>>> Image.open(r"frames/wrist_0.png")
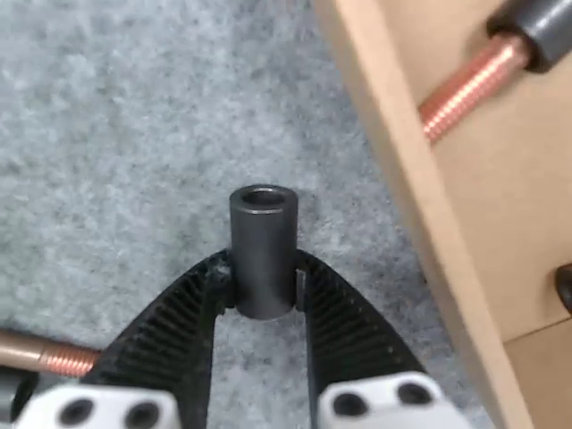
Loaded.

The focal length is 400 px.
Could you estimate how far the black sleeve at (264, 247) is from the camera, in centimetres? Approximately 10.5 centimeters.
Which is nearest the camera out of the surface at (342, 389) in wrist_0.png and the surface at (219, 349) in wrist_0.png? That's the surface at (342, 389) in wrist_0.png.
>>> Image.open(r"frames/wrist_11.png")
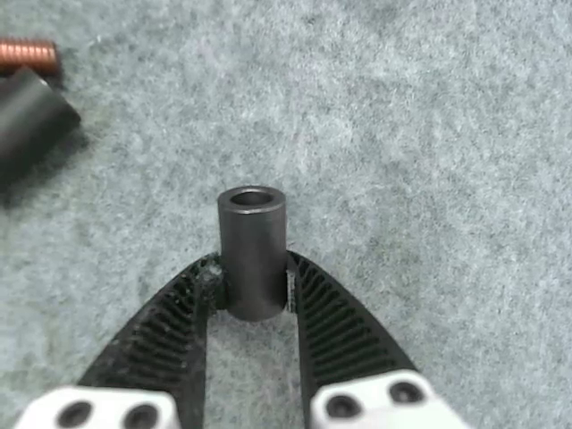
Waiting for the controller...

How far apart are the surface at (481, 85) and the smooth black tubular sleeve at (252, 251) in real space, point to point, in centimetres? Just about 12.9 centimeters.
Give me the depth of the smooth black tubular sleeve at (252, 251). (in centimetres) Maybe 10.9 centimeters.
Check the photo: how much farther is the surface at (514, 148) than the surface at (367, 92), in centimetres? The surface at (514, 148) is farther by 2.8 centimeters.
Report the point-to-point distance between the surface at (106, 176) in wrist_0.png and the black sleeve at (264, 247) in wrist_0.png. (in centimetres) About 4.8 centimeters.
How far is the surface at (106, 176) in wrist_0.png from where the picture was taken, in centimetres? I'd estimate 11.1 centimeters.
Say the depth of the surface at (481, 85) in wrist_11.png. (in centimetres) The surface at (481, 85) in wrist_11.png sits about 17.2 centimeters away.
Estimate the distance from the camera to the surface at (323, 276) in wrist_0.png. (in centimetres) Estimated at 11.5 centimeters.
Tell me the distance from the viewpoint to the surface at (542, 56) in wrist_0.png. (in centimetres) 9.3 centimeters or so.
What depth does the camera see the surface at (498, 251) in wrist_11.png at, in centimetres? Roughly 17.7 centimeters.
